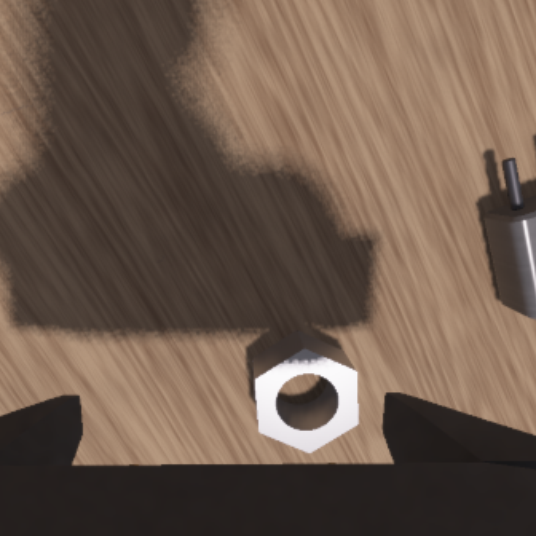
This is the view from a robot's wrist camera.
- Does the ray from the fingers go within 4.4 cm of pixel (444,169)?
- No
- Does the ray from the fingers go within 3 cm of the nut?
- No
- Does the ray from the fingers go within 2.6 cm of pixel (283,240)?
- No
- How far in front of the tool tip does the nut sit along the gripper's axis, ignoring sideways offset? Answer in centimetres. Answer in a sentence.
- The nut is 4.3 cm ahead.
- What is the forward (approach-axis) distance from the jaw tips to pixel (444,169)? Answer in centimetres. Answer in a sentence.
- It's 5.2 cm.
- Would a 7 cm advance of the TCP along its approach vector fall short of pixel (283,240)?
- No
